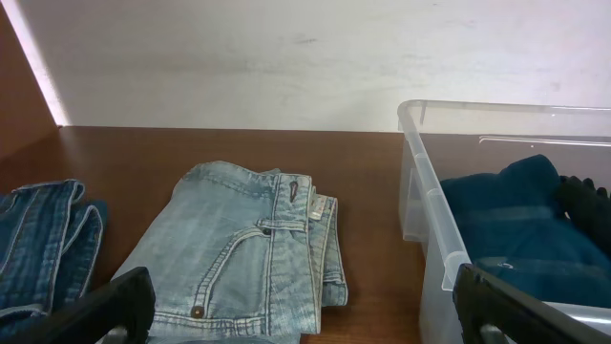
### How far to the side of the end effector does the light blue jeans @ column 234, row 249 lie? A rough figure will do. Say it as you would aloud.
Seven centimetres left.

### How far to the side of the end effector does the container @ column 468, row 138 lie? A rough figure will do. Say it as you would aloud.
Nineteen centimetres right.

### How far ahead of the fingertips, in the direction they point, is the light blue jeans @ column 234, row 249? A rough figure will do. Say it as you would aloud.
Sixteen centimetres.

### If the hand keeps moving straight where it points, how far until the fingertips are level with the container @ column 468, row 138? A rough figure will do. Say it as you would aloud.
Twenty-seven centimetres.

